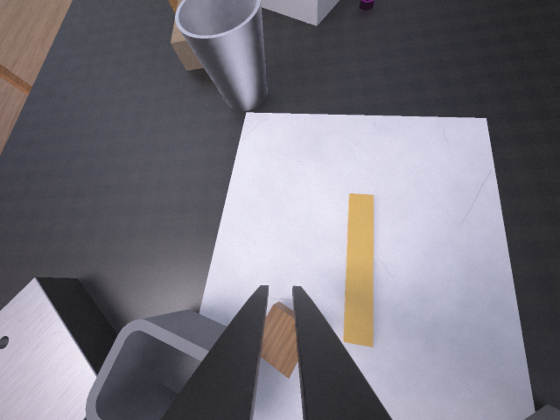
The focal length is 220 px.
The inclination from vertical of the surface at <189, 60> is 0 deg.
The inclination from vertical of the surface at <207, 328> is 0 deg.
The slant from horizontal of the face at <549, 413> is 90 deg.
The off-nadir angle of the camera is 20 deg.
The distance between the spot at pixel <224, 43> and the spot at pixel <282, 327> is 8.3 inches.
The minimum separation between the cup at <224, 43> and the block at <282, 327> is 7.7 inches.
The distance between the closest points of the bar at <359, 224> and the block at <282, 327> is 0.9 inches.
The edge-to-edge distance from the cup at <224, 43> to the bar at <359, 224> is 5.5 inches.
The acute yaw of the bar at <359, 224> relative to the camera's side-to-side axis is 82 deg.
